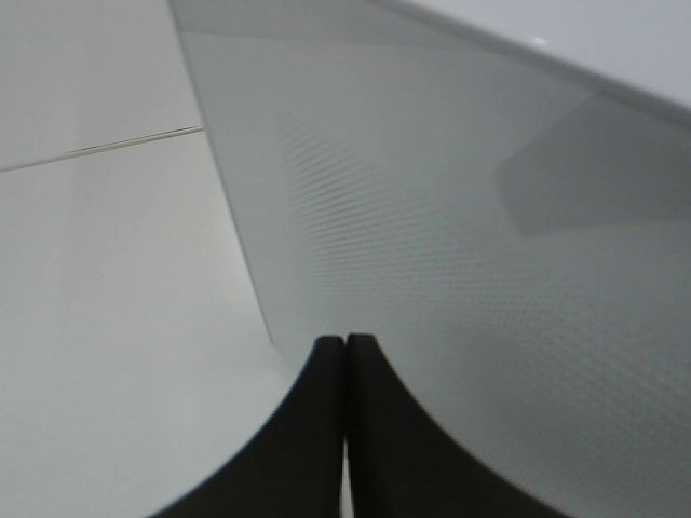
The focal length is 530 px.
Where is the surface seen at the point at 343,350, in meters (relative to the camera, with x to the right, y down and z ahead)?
(0.000, 0.023, 0.108)

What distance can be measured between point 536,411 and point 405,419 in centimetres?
8.5

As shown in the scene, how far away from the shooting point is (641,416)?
0.121 m

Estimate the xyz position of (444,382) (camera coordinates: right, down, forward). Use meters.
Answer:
(0.035, 0.051, 0.184)

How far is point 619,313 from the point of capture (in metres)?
0.108

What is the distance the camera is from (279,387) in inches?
12.68

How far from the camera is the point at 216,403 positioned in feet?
1.045

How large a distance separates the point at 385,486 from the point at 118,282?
356 mm

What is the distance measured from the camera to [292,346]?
0.296 m

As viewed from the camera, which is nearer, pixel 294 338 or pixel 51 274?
pixel 294 338

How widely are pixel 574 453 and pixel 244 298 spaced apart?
25.2 centimetres

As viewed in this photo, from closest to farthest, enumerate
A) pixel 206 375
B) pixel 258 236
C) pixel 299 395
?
1. pixel 299 395
2. pixel 258 236
3. pixel 206 375

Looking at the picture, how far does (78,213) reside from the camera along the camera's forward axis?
0.426 meters

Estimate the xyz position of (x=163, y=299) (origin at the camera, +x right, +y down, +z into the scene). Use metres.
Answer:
(-0.124, 0.044, 0.368)

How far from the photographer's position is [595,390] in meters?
0.127

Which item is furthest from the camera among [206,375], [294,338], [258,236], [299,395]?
[206,375]

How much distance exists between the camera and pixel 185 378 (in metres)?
0.330

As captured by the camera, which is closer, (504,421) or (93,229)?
(504,421)

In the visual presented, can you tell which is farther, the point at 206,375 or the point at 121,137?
the point at 121,137

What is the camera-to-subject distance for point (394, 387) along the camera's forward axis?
0.301 feet

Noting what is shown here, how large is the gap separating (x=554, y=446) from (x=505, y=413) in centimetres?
1.6
